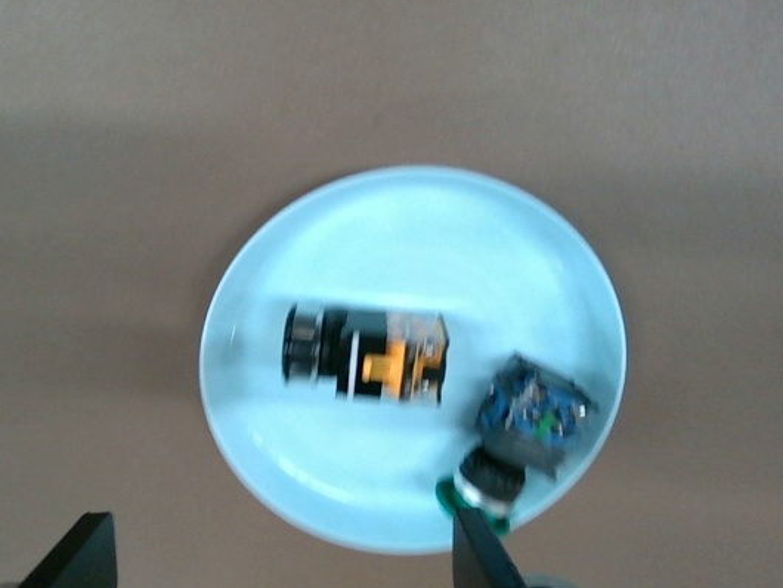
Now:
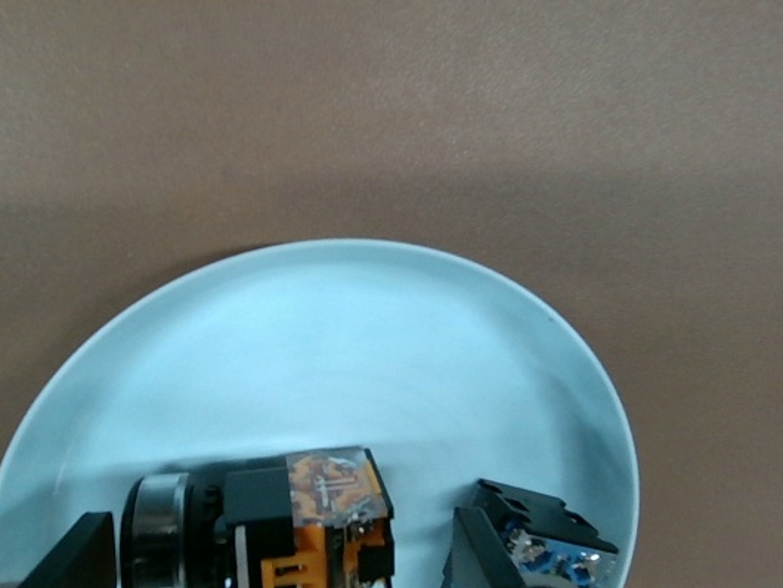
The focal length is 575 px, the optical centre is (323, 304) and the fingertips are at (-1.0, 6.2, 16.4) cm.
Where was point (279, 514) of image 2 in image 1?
[379, 330]
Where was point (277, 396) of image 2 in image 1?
[388, 268]
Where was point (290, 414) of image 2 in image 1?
[394, 281]
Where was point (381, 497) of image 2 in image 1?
[443, 336]
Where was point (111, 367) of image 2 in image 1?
[288, 233]
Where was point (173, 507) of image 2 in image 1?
[315, 324]
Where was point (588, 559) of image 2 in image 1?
[577, 409]
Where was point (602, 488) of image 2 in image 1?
[600, 372]
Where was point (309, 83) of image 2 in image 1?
[438, 63]
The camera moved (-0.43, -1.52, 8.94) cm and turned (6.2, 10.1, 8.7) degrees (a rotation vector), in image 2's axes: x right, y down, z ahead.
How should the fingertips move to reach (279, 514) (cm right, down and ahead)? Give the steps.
Match in image 1: (379, 330)
Lens distortion: small
Without the rotation = (379, 330) rotated by (-6.2, -10.1, -8.7) degrees = (286, 392)
Disparity in y = 392 - 514 = -122 px
Pixels from centre = 392 - 304 = 88 px
Depth = (focal length · move down - pixels from centre · move ahead) / disparity = (575 · (-1.52) - 88 · 8.94) / (-122) = (-874 - 786.72) / (-122) = -1660.72 / (-122) = 13.6 cm
Right of the camera = (x - centre x) · depth / focal length = (279 - 323) · 13.6 / 575 = -1.0 cm
Down from the camera = (y - centre y) · depth / focal length = (514 - 304) · 13.6 / 575 = 5.0 cm
From the fingertips = (right, down, depth) - fingertips = (-1.0, 5.0, 13.6) - (-1.0, 6.2, 16.4) = (0.0, -1.2, -2.8) cm
Between the fingers? maybe
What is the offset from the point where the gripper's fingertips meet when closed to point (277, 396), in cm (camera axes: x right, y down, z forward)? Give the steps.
Match in image 1: (388, 268)
Lens distortion: small
Without the rotation = (388, 268) rotated by (-6.2, -10.1, -8.7) degrees = (285, 329)
Disparity in y = 329 - 396 = -67 px
Pixels from centre = 329 - 304 = 25 px
Depth = (focal length · move down - pixels from centre · move ahead) / disparity = (575 · (-1.52) - 25 · 8.94) / (-67) = (-874 - 223.5) / (-67) = -1097.5 / (-67) = 16.4 cm
Right of the camera = (x - centre x) · depth / focal length = (277 - 323) · 16.4 / 575 = -1.3 cm
Down from the camera = (y - centre y) · depth / focal length = (396 - 304) · 16.4 / 575 = 2.6 cm
From the fingertips = (right, down, depth) - fingertips = (-1.3, 2.6, 16.4) - (-1.0, 6.2, 16.4) = (-0.3, -3.6, 0.0) cm
Between the fingers? no
